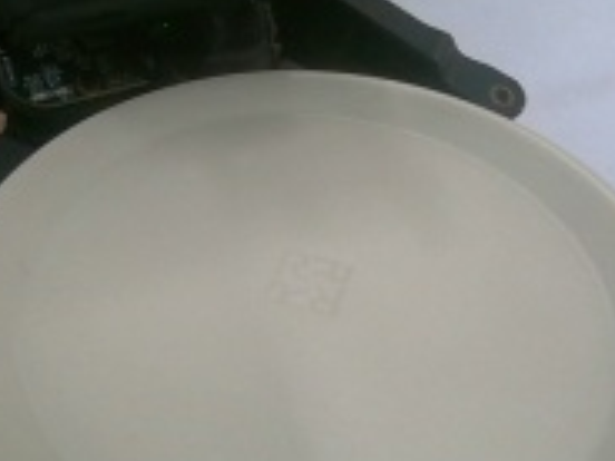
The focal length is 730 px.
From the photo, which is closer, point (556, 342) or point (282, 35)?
point (556, 342)

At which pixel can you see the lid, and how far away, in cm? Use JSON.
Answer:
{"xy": [325, 339], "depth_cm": 7.2}

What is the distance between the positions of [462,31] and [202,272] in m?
0.435

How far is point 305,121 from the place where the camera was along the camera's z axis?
0.092 meters

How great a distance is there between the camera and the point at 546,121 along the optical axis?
1.347ft

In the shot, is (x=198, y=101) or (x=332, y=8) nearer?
(x=198, y=101)

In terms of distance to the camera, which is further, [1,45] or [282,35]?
[282,35]

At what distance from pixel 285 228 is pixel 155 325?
1.9cm

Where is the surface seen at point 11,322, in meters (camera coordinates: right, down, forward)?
(-0.029, 0.009, 0.069)

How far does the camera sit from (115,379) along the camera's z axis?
0.066 meters

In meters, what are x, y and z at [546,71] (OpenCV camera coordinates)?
(0.140, -0.094, 0.444)

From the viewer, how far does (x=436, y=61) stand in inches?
5.34

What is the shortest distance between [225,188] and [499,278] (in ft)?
0.103

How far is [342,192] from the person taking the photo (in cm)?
8.5

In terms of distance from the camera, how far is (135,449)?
62 mm

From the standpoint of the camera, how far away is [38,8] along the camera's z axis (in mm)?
95

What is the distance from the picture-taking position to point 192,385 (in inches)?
2.64
